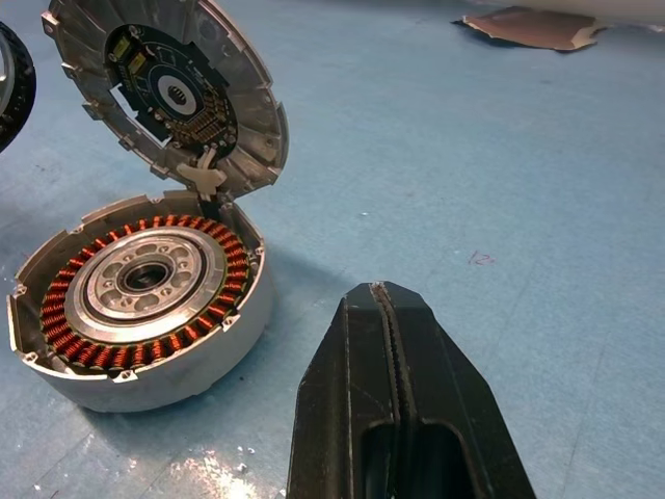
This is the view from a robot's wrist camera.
In camera coordinates, point (194, 79) has a depth of 6in.
From where the picture was taken, point (420, 43) is about 16in away.
Straight-line distance, point (194, 79) to point (161, 376): 4in.
In terms of distance to the camera, between point (538, 26) and point (161, 376) the larger belongs to point (538, 26).
Point (86, 180) appears at a camera distance of 10in.
